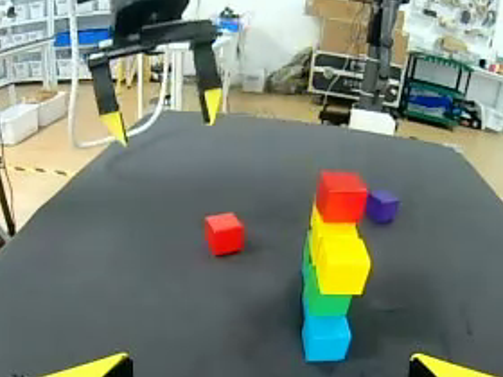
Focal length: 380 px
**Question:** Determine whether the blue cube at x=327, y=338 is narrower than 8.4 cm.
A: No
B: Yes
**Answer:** B

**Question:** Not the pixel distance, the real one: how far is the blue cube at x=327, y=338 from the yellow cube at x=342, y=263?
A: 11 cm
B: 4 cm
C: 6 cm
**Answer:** C

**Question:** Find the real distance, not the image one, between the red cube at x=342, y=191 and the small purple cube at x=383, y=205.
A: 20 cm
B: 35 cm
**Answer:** A

